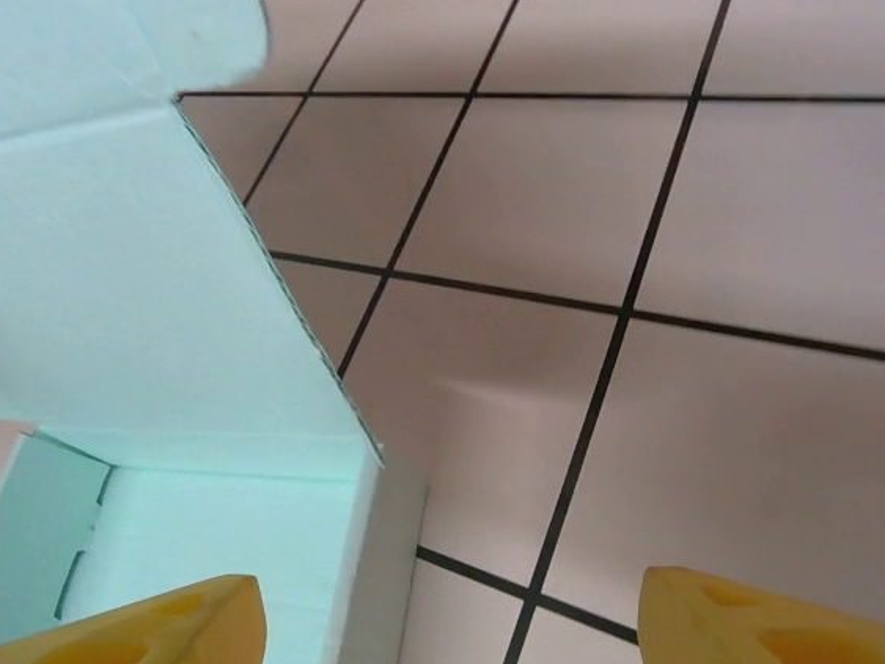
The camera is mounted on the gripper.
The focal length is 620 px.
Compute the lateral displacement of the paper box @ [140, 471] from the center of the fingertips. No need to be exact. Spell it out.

Left thirteen centimetres

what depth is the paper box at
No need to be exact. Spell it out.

Twenty-six centimetres

